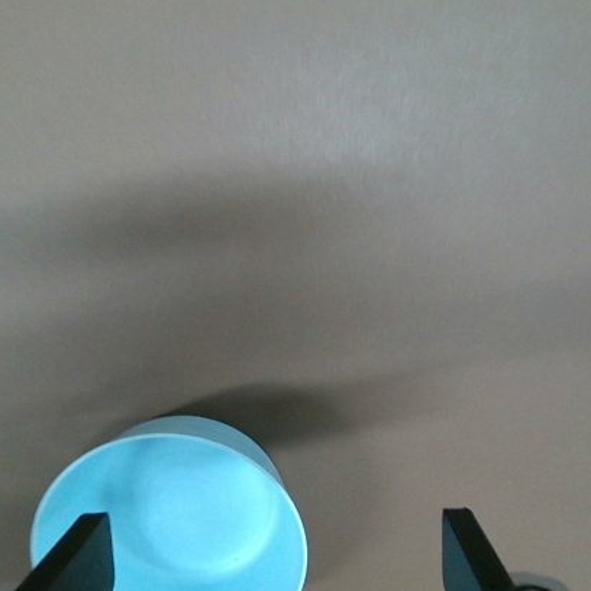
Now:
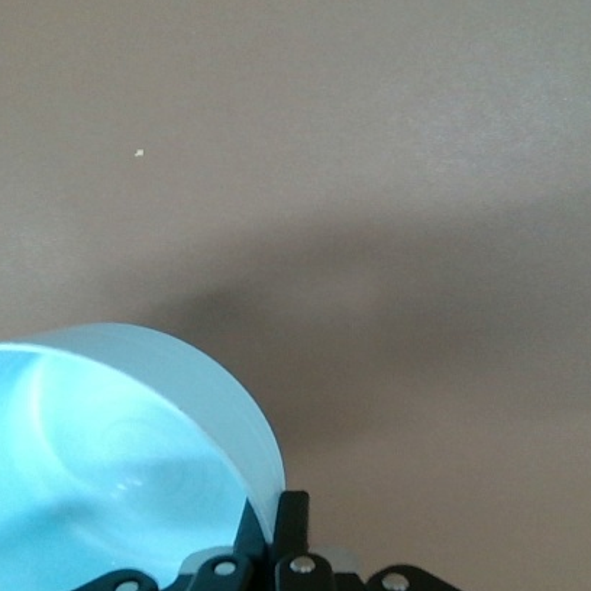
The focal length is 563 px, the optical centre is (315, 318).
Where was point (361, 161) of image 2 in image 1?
[188, 267]
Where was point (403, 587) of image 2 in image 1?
on the gripper
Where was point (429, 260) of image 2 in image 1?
[266, 381]
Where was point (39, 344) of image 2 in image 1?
moved
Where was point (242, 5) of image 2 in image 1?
[39, 65]
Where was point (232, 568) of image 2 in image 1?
on the gripper
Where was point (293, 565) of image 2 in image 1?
on the gripper
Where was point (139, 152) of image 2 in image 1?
out of view
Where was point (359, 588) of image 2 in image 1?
on the gripper
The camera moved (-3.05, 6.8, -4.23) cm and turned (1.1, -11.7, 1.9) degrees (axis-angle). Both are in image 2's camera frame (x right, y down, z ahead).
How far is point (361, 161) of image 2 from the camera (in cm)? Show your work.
In image 1: (188, 267)
Lens distortion: small
Corrected for the turn = (188, 267) rotated by (-1.1, 11.7, -1.9) degrees = (304, 281)
Parallax in y = 281 − 161 = 120 px
Pixels from centre = 281 − 318 = -37 px
Depth = (focal length × move down − pixels from centre × move ahead) / parallax = (563 × 6.8 − (-37) × (-4.23)) / 120 = (3828.4 − 156.51) / 120 = 3671.89 / 120 = 30.6 cm
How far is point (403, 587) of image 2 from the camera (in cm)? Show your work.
In image 1: it moves with the camera, so can't triangulate
Depth ≈ 10.6 cm
